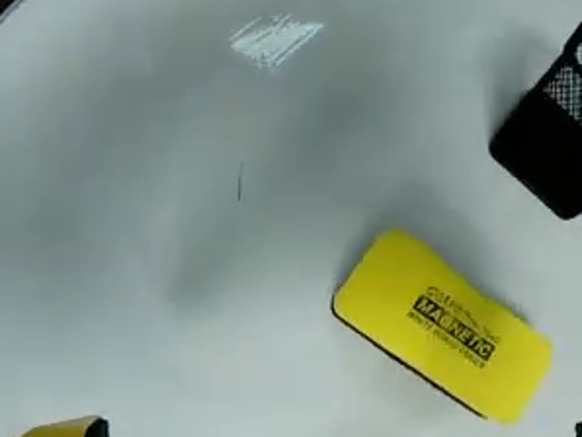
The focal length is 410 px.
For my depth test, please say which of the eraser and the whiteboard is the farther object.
the whiteboard

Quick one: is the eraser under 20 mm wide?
no

